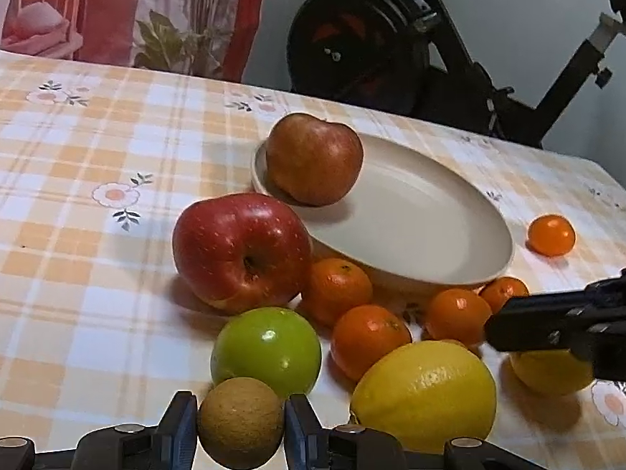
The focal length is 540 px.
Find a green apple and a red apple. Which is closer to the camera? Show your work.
Green apple: at (269, 344), depth ~ 20.9 cm
Red apple: at (242, 250), depth ~ 24.8 cm
Depths: 20.9 < 24.8
Closer to the camera: green apple
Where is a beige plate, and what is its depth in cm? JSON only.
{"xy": [413, 222], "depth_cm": 38.2}
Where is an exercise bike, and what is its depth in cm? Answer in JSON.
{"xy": [361, 40], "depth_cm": 137.7}
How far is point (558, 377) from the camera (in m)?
0.25
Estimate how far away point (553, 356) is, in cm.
24.4
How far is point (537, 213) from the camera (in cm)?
46.0
